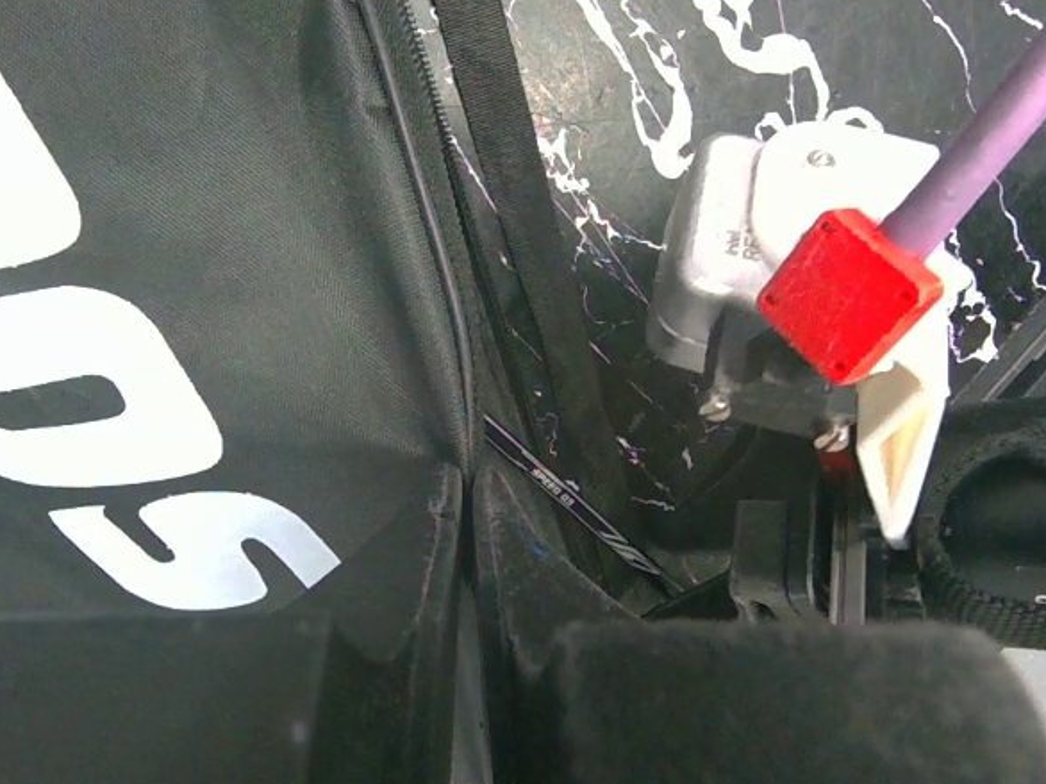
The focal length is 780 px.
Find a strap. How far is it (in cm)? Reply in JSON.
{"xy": [498, 145], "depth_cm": 21.8}
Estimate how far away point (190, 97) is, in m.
0.177
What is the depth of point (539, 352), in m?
0.243
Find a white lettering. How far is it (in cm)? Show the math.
Position in the image: (63, 333)
Edges: (20, 295), (52, 484)
Size in the image = sqrt((52 - 20)^2 + (484 - 295)^2) = 192 px
Physical size ≈ 4.8 cm
Distance from the camera = focal length * physical size / size in the image = 780 * 4.8 / 192 = 19.5 cm
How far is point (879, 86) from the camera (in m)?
0.259
